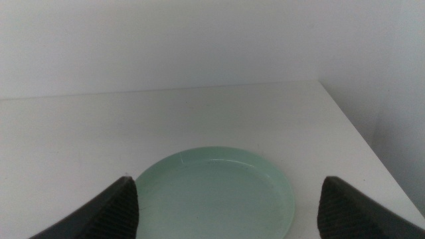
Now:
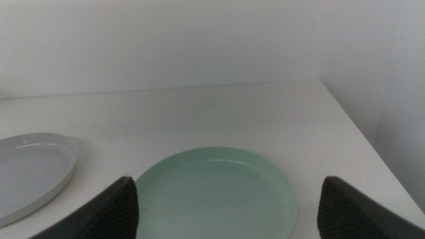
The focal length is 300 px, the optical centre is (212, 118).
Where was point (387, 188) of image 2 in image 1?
[385, 187]
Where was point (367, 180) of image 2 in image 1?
[366, 180]
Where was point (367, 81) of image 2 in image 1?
[365, 82]
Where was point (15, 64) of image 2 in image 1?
[13, 63]
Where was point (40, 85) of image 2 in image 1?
[38, 84]
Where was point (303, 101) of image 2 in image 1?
[302, 101]
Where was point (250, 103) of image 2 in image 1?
[249, 103]
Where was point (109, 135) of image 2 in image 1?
[108, 135]
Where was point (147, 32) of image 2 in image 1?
[146, 32]
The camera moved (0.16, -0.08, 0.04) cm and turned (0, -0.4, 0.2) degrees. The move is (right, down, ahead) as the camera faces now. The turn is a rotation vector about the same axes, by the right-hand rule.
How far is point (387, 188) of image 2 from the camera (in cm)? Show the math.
In image 1: (385, 187)
Lens distortion: small
Without the rotation = (385, 187) rotated by (0, 0.4, -0.2) degrees = (388, 187)
Shift in x = 388 - 387 = 1 px, too small to triangulate
Depth ≈ 36.0 cm
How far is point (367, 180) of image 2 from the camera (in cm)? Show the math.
In image 1: (366, 180)
Lens distortion: small
Without the rotation = (366, 180) rotated by (0, 0.4, -0.2) degrees = (369, 180)
Shift in x = 369 - 367 = 2 px, too small to triangulate
Depth ≈ 37.4 cm
